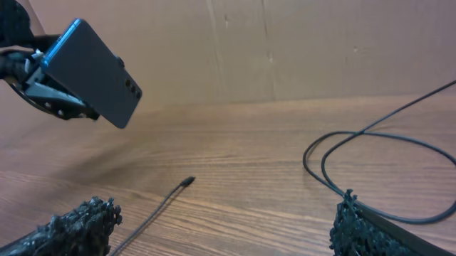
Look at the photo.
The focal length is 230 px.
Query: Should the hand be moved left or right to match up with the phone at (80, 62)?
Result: Left
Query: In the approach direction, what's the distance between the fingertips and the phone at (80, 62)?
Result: 8.2 inches
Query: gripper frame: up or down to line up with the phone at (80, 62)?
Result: Up
